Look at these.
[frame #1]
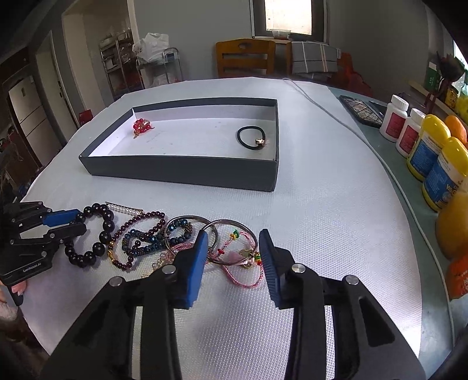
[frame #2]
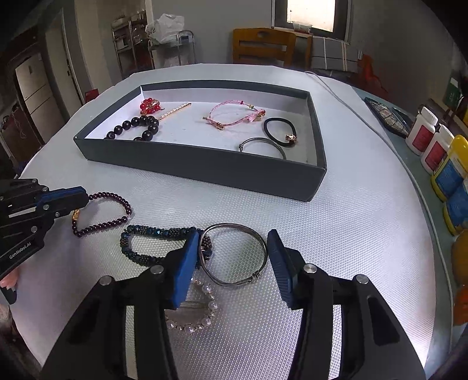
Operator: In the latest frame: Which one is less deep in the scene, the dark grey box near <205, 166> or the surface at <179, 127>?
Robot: dark grey box near <205, 166>
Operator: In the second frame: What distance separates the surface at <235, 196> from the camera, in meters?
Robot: 0.152
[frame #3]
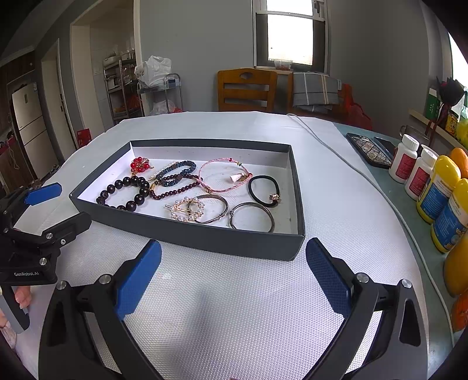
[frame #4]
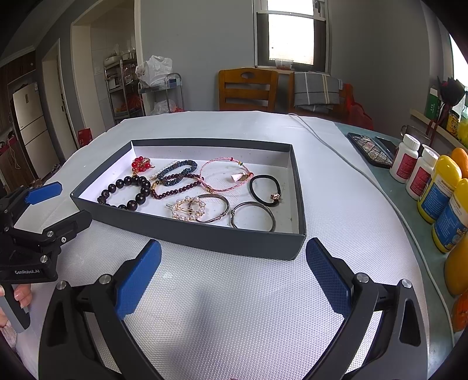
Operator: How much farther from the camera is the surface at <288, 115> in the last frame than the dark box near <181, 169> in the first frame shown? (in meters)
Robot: 0.324
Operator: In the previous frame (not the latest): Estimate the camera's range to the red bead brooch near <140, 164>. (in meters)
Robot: 0.272
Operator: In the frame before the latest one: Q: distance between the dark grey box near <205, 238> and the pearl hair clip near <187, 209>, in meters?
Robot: 0.067
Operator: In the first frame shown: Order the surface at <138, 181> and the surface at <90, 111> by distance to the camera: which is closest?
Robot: surface at <138, 181>
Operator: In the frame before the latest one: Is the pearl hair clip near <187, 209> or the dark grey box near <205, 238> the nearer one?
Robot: dark grey box
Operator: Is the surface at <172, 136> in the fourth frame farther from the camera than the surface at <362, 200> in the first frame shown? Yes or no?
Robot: Yes
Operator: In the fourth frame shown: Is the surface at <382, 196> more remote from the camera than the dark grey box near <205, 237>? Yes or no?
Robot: Yes
